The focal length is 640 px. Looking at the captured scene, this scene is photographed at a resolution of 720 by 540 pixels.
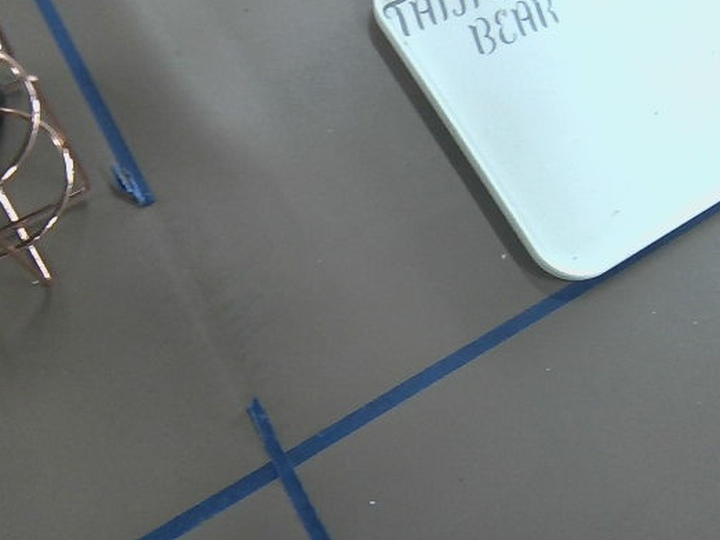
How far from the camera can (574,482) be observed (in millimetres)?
380

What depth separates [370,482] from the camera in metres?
0.36

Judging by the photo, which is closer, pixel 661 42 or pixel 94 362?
pixel 94 362

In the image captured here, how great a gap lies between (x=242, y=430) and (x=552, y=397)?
0.621 ft

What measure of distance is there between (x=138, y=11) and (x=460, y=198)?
0.813 feet

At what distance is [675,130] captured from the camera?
48.7 cm

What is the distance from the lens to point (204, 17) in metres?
0.44

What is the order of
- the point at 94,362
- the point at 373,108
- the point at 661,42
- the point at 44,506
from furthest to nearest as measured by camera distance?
the point at 661,42 → the point at 373,108 → the point at 94,362 → the point at 44,506

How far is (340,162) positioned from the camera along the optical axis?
42.1 centimetres

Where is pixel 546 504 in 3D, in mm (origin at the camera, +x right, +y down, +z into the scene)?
(109, 137, 373)

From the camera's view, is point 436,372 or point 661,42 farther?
point 661,42

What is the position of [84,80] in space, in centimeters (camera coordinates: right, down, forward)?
(-17.2, -11.9, 40.5)

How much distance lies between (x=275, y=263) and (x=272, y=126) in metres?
0.10

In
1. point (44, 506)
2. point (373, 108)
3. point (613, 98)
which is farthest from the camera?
point (613, 98)

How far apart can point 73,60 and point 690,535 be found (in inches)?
18.96

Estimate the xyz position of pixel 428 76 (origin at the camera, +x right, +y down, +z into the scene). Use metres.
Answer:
(0.049, -0.139, 0.461)

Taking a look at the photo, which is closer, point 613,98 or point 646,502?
point 646,502

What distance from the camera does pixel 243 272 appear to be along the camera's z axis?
383mm

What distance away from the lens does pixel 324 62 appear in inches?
17.56

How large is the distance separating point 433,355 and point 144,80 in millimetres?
253

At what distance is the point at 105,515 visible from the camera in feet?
1.07

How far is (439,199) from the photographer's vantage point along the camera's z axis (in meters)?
0.43

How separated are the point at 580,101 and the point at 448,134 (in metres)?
0.11
